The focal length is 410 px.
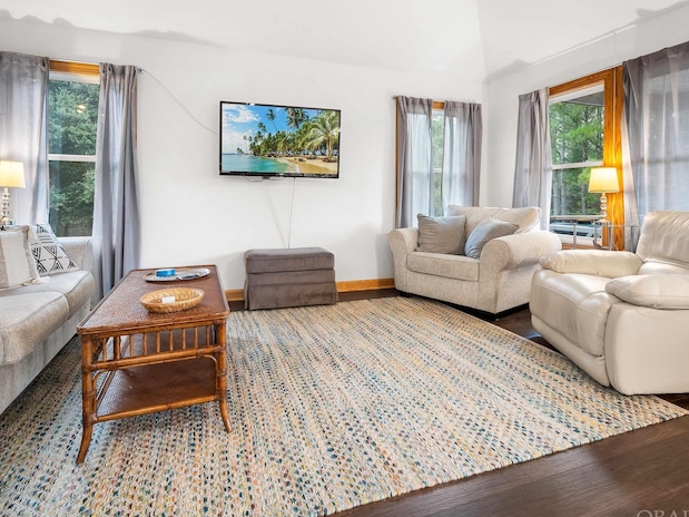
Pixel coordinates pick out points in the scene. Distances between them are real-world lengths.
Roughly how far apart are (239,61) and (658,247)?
3695 mm

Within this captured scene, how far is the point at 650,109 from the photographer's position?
126 inches

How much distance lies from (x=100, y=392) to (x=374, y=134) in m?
3.61

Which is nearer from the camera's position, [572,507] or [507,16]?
[572,507]

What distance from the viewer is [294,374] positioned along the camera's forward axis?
2.16 metres

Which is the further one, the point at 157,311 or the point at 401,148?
the point at 401,148

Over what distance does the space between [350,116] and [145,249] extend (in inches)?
95.6

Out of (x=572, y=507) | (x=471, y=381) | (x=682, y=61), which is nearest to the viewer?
(x=572, y=507)

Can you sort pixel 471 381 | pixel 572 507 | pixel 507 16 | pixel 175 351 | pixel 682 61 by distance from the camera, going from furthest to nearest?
pixel 507 16 → pixel 682 61 → pixel 471 381 → pixel 175 351 → pixel 572 507

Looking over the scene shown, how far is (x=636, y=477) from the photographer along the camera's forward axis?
4.42ft

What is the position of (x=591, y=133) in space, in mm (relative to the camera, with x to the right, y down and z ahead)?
(2344, -1188, 3857)

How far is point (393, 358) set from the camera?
2.39 meters

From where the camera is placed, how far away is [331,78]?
13.7 ft

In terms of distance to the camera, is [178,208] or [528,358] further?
[178,208]

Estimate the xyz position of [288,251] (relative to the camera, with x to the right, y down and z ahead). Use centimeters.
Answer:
(-51, -7, 371)

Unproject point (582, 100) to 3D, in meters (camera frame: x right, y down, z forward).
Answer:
(2.31, -1.53, 3.94)

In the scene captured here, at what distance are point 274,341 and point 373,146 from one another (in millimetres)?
2579

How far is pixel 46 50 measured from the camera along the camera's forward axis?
3.34 meters

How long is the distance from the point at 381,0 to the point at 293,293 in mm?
2735

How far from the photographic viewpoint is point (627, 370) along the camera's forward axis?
1860mm

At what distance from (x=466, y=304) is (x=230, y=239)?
7.49 feet

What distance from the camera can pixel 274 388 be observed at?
2.00 metres

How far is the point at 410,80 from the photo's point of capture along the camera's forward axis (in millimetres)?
4485
